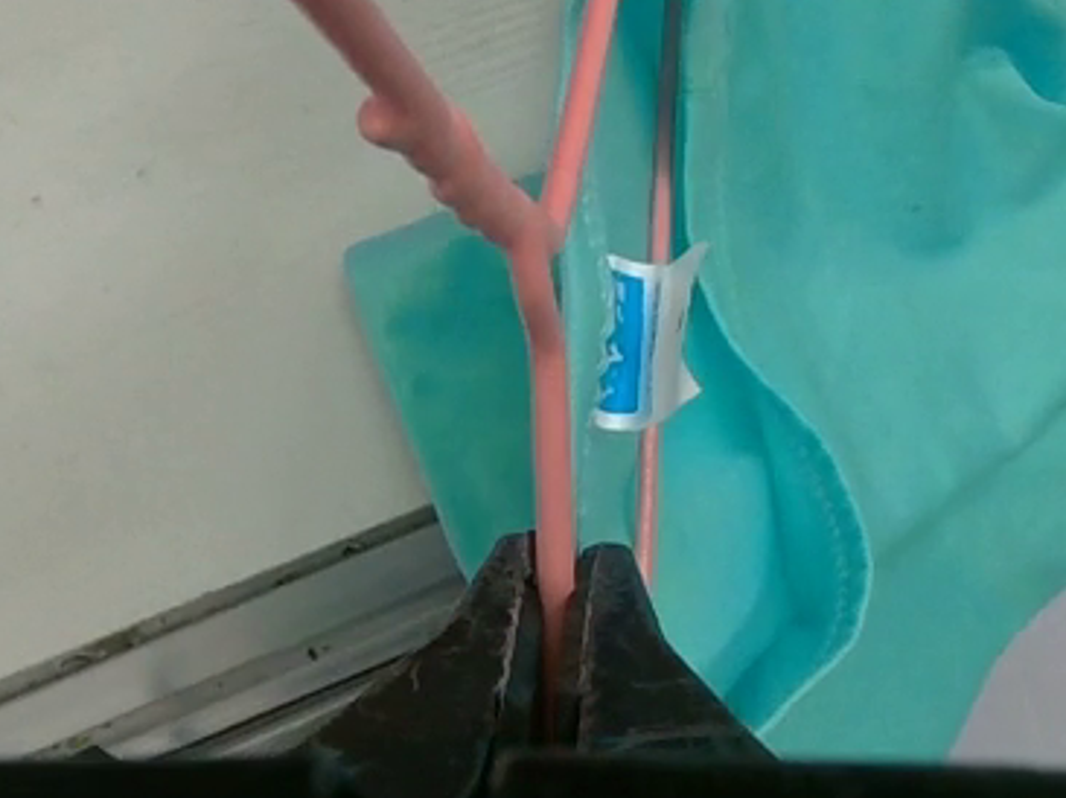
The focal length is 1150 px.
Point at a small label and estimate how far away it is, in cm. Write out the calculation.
Position in the image: (645, 380)
Endpoints: (644, 425), (651, 265)
Apparent size = √((651 − 644)² + (425 − 265)²) = 160 px
Physical size ≈ 2.3 cm
Depth = focal length × physical size ÷ apparent size = 1150 × 2.3 ÷ 160 = 16.5 cm
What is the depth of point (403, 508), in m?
0.385
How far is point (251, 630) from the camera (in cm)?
39.5
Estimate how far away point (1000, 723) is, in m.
0.417
